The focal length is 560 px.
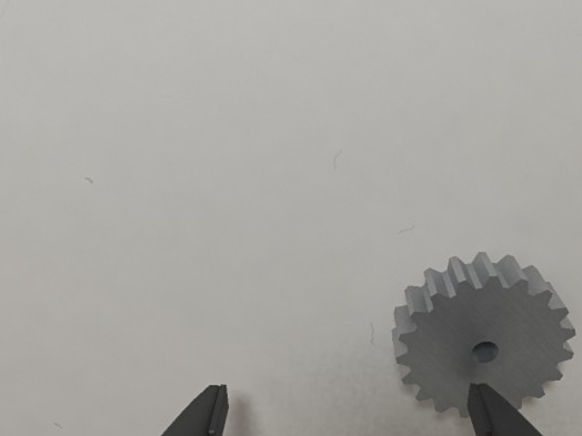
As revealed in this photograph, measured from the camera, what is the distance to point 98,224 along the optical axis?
16.4cm

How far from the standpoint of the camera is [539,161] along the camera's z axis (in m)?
0.147

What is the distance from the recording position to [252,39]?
0.457 feet

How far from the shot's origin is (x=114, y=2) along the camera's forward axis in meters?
0.138

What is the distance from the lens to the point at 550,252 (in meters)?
0.158

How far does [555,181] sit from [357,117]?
58 millimetres

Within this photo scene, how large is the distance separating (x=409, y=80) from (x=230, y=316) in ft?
0.291

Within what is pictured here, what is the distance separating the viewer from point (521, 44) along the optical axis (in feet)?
0.443

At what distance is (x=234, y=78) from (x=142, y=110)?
0.026 m

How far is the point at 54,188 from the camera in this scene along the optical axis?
0.525 feet

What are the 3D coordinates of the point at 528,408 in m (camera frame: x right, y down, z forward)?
(0.081, 0.066, 0.184)

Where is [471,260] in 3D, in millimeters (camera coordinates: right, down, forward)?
(53, 12, 161)

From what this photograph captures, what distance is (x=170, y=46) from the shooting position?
0.141 meters
